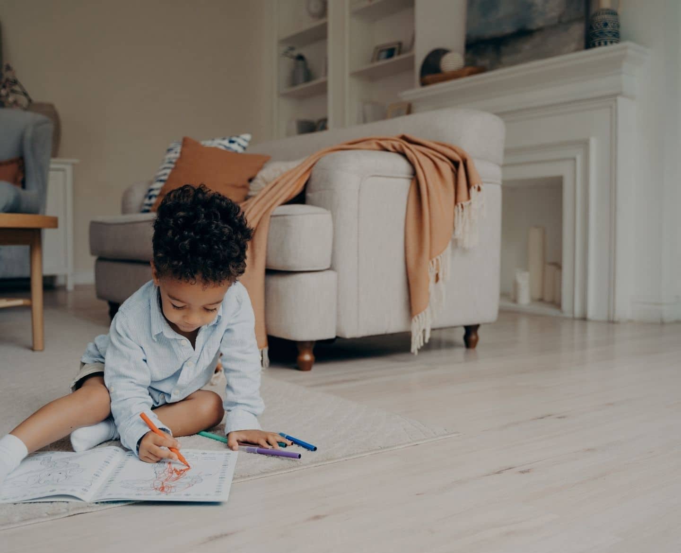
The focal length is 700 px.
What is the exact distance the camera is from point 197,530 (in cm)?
86

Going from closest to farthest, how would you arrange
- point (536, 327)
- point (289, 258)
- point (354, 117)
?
point (289, 258)
point (536, 327)
point (354, 117)

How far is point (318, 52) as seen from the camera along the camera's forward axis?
5.58 m

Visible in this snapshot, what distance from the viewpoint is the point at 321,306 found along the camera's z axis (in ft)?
6.46

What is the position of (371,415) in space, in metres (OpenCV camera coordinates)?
(0.06, 0.28, 1.41)

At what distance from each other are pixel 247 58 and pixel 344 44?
122 centimetres

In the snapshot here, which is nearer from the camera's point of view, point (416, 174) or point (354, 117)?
point (416, 174)

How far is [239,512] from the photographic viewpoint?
93 cm

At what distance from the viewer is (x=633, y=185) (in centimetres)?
316

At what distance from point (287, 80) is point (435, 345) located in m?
3.77

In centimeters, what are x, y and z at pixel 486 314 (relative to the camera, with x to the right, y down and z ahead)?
(50, 13, 238)

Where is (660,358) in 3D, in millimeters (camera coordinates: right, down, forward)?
(986, 254, 2158)

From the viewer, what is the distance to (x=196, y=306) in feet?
3.60

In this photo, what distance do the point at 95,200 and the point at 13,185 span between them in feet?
6.77

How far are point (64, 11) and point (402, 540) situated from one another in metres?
5.07

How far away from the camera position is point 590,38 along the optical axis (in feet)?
10.5

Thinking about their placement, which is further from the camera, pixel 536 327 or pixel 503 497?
pixel 536 327

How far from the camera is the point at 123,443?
112cm

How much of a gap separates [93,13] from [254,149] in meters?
2.60

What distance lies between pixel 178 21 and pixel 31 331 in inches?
142

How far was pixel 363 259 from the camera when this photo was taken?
81.3 inches

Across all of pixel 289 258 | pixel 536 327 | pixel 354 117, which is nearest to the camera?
pixel 289 258
